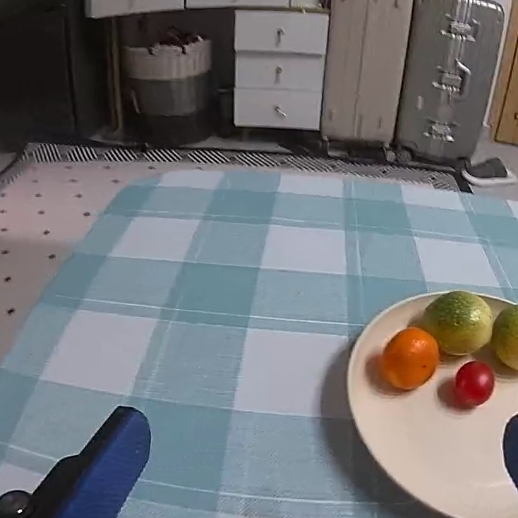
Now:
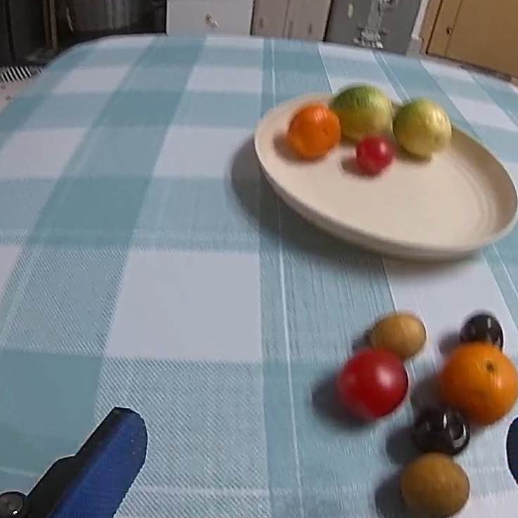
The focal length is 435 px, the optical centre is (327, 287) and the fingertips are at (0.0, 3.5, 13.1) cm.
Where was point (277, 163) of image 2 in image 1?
[371, 392]
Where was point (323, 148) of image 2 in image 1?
[420, 381]
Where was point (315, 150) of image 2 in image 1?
[412, 384]
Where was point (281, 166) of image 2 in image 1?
[374, 396]
